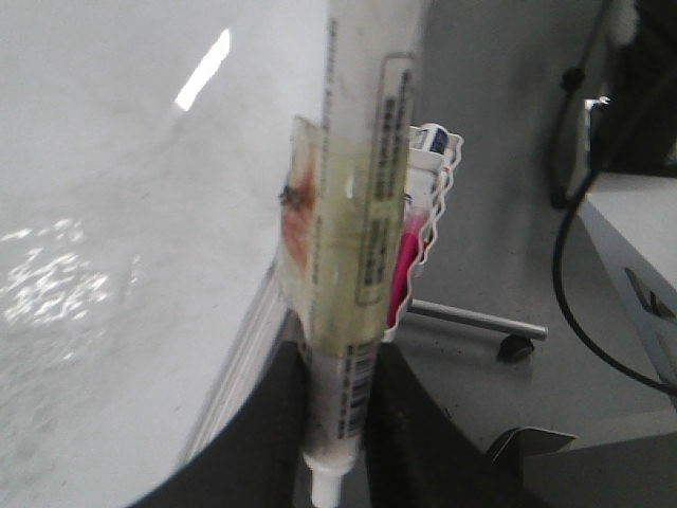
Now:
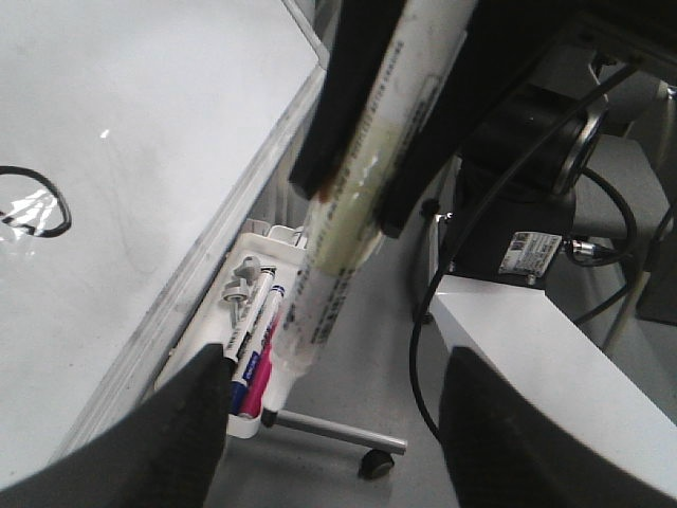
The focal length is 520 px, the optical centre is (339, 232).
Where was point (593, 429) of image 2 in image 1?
out of view
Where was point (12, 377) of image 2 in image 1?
[168, 323]
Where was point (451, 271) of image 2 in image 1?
[605, 168]
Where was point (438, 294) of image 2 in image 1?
[590, 197]
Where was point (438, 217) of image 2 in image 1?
[589, 102]
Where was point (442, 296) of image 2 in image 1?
[596, 200]
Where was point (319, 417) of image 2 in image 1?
[454, 305]
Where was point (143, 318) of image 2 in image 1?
[277, 254]
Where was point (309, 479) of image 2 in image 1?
[447, 362]
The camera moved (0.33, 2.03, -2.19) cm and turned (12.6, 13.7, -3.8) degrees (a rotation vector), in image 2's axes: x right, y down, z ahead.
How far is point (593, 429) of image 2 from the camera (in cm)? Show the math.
Match in image 1: out of view, so can't triangulate
Depth ≈ 42.3 cm
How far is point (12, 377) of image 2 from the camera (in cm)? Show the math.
Match in image 1: (168, 323)
Lens distortion: small
With the camera's turn undone = (168, 323) rotated by (-12.6, -13.7, 3.8) degrees = (-15, 449)
Parallax in y = 449 − 377 = 72 px
Pixels from centre = 449 − 232 = 217 px
Depth = (focal length × move down − pixels from centre × move ahead) ÷ parallax = (520 × 2.03 − 217 × (-2.19)) ÷ 72 = (1055.6 − (-475.23)) ÷ 72 = 1530.83 ÷ 72 = 21.3 cm
